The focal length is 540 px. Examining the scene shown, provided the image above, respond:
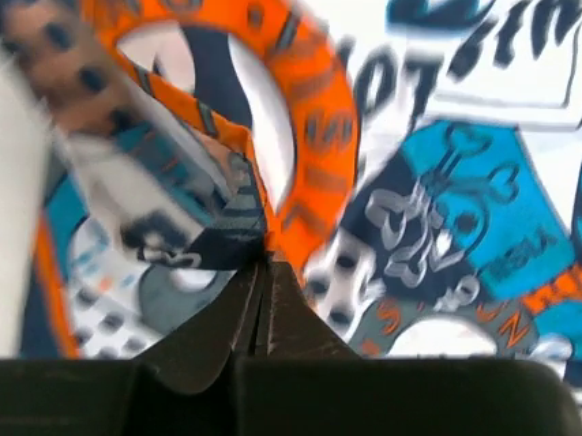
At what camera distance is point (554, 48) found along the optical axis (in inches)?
9.78

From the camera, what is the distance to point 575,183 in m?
0.28

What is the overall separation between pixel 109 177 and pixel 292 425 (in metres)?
0.23

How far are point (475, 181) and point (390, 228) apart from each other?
0.05 metres

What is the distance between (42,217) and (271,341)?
202mm

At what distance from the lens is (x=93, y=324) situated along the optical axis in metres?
0.28

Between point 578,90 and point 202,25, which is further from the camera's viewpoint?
point 578,90

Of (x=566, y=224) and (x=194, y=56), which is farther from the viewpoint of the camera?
(x=566, y=224)

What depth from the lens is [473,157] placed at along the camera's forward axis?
0.27m

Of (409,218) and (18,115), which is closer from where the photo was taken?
(18,115)

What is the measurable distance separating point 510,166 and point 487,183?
1.4 cm

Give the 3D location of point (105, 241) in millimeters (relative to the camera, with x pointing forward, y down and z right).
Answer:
(259, 12, -90)

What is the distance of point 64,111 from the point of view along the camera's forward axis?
8.83 inches

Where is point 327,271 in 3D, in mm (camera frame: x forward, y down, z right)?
(269, 27, 19)

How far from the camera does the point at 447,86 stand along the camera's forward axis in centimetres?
24.9

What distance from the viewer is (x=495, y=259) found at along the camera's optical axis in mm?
292

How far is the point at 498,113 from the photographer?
25.8 cm
